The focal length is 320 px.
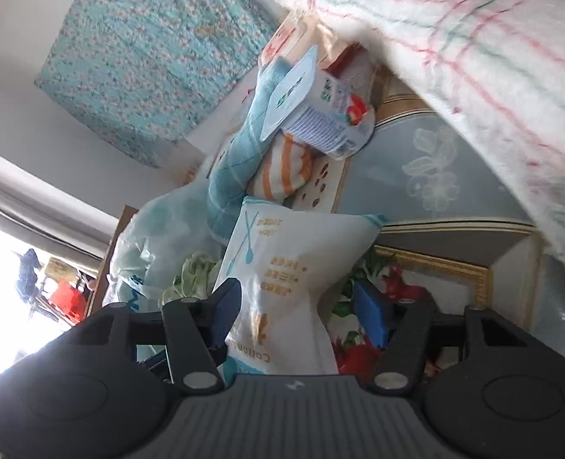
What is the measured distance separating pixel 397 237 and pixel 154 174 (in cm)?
212.3

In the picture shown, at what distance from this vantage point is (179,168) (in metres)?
2.091

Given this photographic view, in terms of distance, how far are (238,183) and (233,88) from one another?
5.656 feet

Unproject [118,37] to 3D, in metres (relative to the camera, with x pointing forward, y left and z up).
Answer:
(1.465, 0.963, 1.078)

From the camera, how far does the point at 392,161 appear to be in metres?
0.186

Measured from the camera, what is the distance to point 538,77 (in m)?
0.070

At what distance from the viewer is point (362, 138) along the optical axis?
0.703 ft

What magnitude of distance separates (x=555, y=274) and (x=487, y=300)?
30 mm

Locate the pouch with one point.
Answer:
(287,275)

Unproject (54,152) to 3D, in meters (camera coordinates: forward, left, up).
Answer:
(1.542, 1.353, 0.429)

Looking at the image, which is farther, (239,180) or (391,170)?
(239,180)

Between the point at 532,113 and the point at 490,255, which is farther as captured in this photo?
the point at 490,255

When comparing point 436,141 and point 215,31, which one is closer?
point 436,141

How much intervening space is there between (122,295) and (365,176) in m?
0.239

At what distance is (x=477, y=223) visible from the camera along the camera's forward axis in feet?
0.401

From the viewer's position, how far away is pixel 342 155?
230 millimetres

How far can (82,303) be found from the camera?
6.450ft

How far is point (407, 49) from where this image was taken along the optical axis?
0.139 meters
